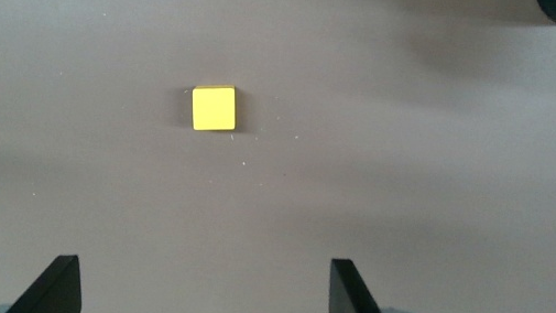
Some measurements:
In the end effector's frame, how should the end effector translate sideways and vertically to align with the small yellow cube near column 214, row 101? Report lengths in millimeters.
left by 13 millimeters; up by 34 millimeters
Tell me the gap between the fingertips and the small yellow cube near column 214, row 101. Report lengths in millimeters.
354 millimeters
